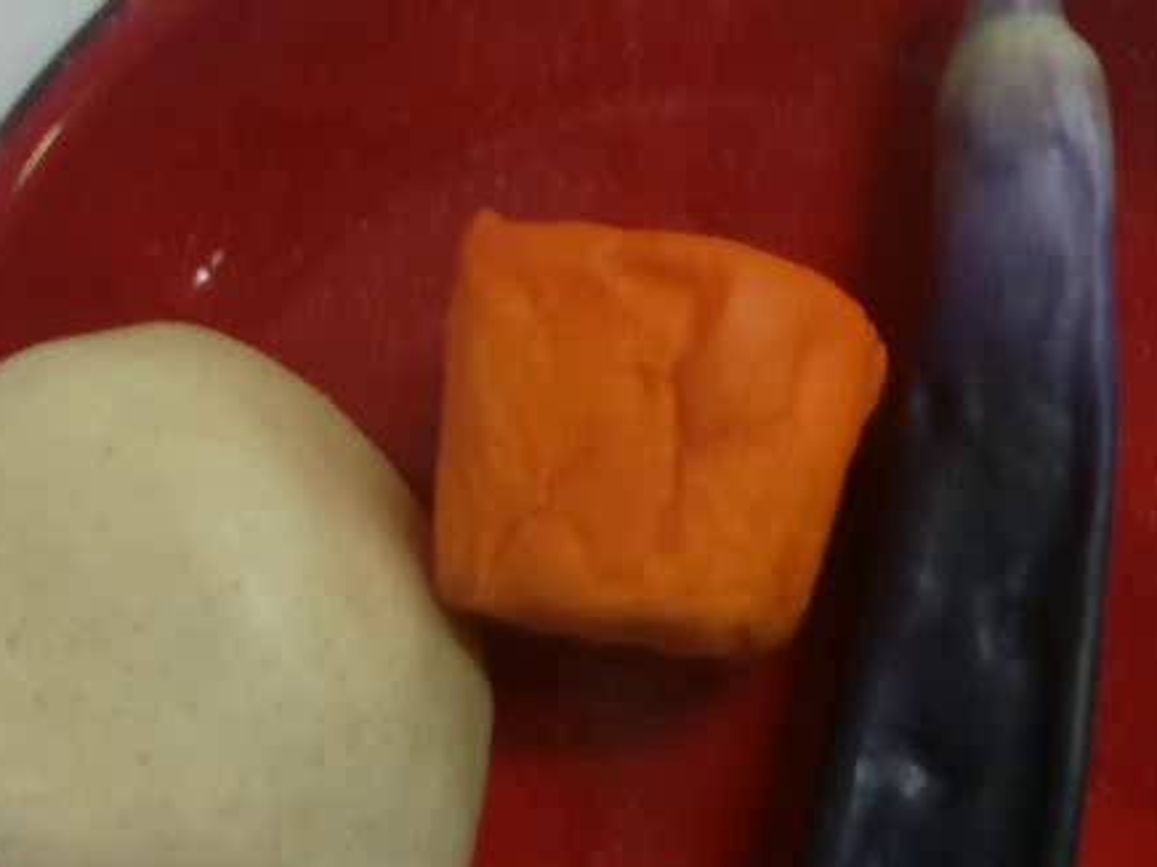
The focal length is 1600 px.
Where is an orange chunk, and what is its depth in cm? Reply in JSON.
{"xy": [650, 434], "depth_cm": 19.9}
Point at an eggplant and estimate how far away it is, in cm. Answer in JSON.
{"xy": [964, 801], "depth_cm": 20.8}
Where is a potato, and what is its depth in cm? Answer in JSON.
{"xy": [168, 652], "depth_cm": 19.6}
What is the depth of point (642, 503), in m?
0.200
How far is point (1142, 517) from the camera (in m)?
0.238
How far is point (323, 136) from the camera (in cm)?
25.4
